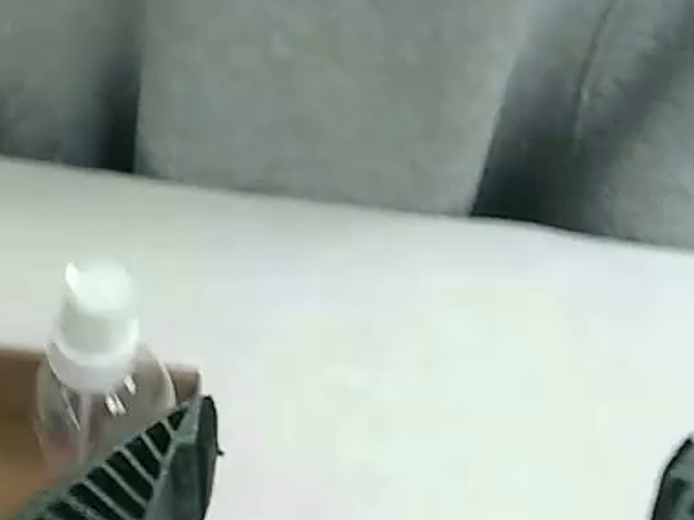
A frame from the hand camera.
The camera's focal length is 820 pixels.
Of the point at (333, 265) and the point at (539, 475), which has the smaller depth? Answer in a sentence.
It looks like the point at (539, 475) is nearer.

i need the depth for the point at (278, 234)
Tell me briefly.
Maybe 437 millimetres.

Looking at this photo, is the point at (550, 75) farther from the camera than the point at (400, 513)? (Y/N)
Y.

what is distance between the point at (539, 475) and the point at (647, 365)
Tell me briefly.
Somewhere around 87 millimetres.

Find the distance between the point at (543, 291) and the camera. Tell me briefly.
Depth: 428 millimetres.

how far the point at (543, 291) from the point at (400, 513)
Tell me briefly.
Straight line: 146 millimetres.

